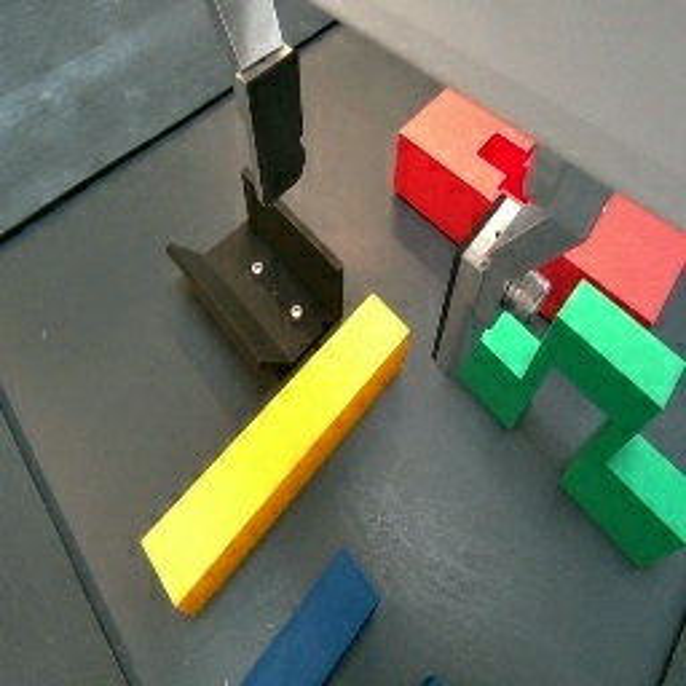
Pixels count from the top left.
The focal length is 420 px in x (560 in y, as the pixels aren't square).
Figure out whether the green block at (574, 379) or the board at (462, 159) is nearer the camera.
Answer: green block
If I'm looking through this camera, how far away is the fixture at (263, 277)? [cm] A rough figure will do.
Answer: 36
If I'm looking through this camera, how far away is the yellow bar at (282, 448)? [cm] A rough figure will do.
Answer: 27
What's the depth to the point at (170, 352)? [cm] A rough figure will do.
Answer: 34
From this vantage point, how far off is the point at (475, 127)? [cm] A rough figure will do.
Answer: 38
